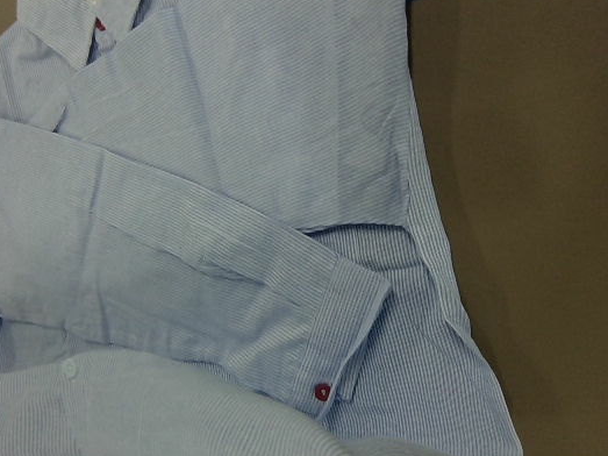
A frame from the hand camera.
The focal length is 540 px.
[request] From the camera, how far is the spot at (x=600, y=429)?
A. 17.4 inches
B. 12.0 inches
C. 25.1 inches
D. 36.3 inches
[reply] B. 12.0 inches
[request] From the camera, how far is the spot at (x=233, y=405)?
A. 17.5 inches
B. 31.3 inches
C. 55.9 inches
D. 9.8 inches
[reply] D. 9.8 inches
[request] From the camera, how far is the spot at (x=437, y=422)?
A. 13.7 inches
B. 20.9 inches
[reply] A. 13.7 inches
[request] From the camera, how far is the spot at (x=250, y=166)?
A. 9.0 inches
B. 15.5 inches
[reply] B. 15.5 inches
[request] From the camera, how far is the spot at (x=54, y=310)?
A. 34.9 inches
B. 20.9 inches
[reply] B. 20.9 inches
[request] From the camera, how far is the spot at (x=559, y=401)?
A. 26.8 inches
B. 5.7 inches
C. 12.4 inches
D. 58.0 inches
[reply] C. 12.4 inches
